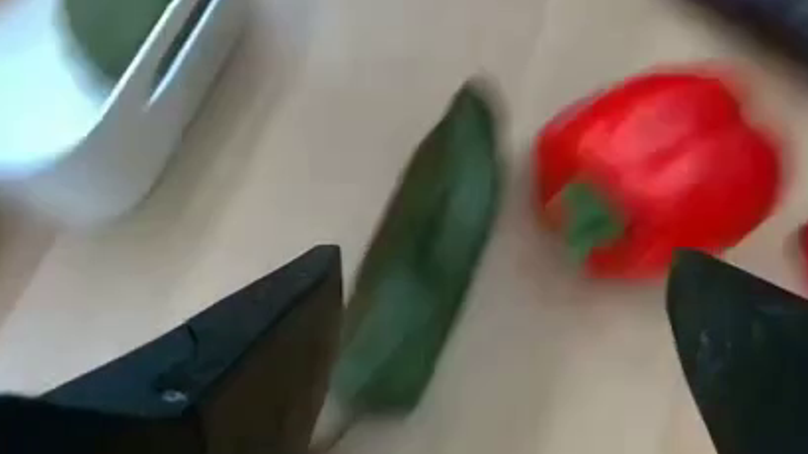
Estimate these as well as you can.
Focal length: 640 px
Suppose you drive the end effector forward by 200 mm. Would you still come up short of the red pepper at pixel 656,162?
Options: Yes | No
Answer: No
Which way, and how far, should the hand shift sideways to be centered on the red pepper at pixel 656,162?
Options: 62 mm to the left | 62 mm to the right
Answer: 62 mm to the right
